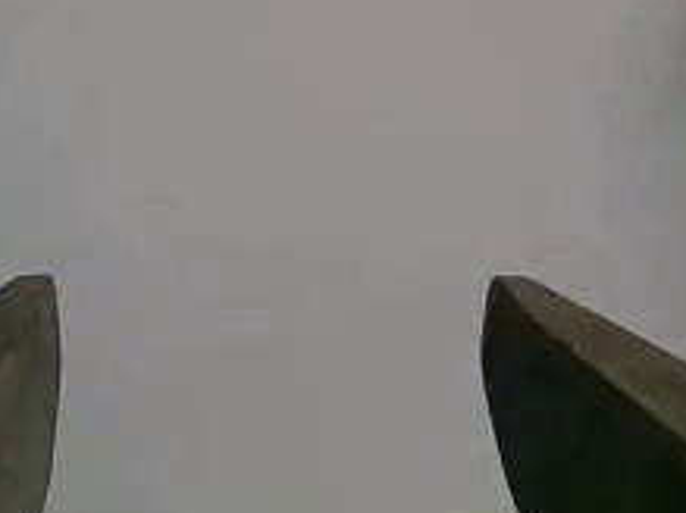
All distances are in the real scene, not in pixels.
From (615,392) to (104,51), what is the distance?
23.1cm

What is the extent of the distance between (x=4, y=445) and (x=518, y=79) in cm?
27.2

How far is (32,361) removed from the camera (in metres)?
0.087

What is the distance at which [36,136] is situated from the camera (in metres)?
0.275

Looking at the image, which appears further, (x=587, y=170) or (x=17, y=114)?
(x=587, y=170)

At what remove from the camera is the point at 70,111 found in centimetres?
27.9

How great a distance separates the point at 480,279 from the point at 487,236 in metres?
0.014

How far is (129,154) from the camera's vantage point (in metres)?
0.284

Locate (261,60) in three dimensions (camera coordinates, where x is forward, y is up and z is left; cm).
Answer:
(30.0, 5.9, 2.5)

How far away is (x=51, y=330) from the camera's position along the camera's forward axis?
3.83 inches

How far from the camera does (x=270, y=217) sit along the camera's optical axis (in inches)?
11.67

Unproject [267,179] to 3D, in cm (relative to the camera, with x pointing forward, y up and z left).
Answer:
(29.7, 2.3, 2.3)

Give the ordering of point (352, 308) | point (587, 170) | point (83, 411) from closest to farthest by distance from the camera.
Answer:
1. point (83, 411)
2. point (352, 308)
3. point (587, 170)

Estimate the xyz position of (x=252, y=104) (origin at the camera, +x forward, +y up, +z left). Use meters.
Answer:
(0.298, 0.045, 0.028)

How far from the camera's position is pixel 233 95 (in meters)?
0.296

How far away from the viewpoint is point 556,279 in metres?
0.326

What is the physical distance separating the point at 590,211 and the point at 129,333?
0.151m

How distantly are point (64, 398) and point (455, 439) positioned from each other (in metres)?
0.114

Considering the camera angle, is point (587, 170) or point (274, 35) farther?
point (587, 170)

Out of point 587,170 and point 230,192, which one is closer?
point 230,192

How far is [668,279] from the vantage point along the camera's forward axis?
1.113ft

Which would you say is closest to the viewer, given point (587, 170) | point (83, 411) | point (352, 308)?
point (83, 411)

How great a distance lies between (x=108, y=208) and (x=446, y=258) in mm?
103
